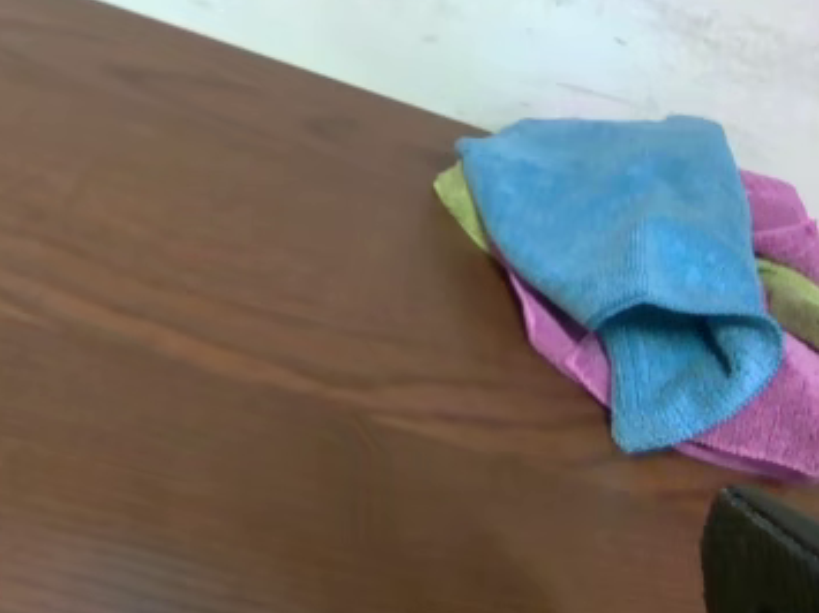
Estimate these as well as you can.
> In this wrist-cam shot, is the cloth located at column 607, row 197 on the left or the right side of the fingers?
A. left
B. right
B. right
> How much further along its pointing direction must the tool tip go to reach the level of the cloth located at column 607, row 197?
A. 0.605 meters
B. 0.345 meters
B. 0.345 meters
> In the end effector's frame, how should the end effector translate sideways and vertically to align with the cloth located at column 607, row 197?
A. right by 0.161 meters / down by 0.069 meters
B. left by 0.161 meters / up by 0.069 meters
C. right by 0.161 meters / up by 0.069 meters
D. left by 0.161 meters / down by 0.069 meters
A. right by 0.161 meters / down by 0.069 meters
